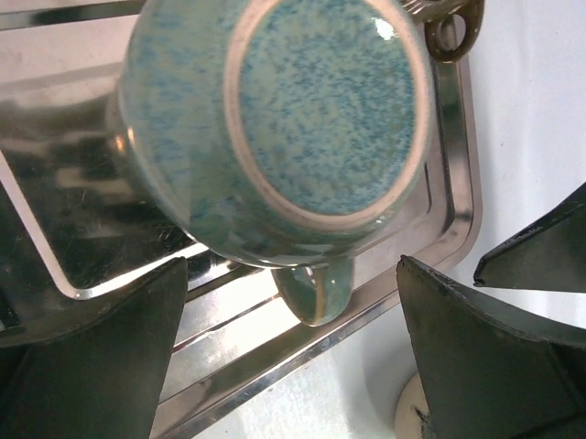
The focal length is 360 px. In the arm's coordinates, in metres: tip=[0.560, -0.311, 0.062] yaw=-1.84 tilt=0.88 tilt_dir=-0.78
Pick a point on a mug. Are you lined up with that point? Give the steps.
Mug: at (271, 121)
Where the gripper would land if lowered vertically: (289, 259)
Offset right in the image ≈ -0.027 m
Offset up in the image ≈ 0.050 m
Image right, in the arm's axes = (cos(yaw), sin(yaw)) = (cos(-1.84), sin(-1.84)) = (-0.266, -0.964)
Image up, in the arm's axes = (-sin(yaw), cos(yaw)) = (0.964, -0.266)
Move = offset right × image right + offset up × image up = -0.027 × (-0.266, -0.964) + 0.050 × (0.964, -0.266) = (0.055, 0.013) m
Target = tip + move = (0.560, -0.311) + (0.055, 0.013) = (0.615, -0.298) m
Distance to move = √(0.055² + 0.013²) = 0.057 m
Lined up (within 0.02 m)? 0.057 ≥ 0.02, so no
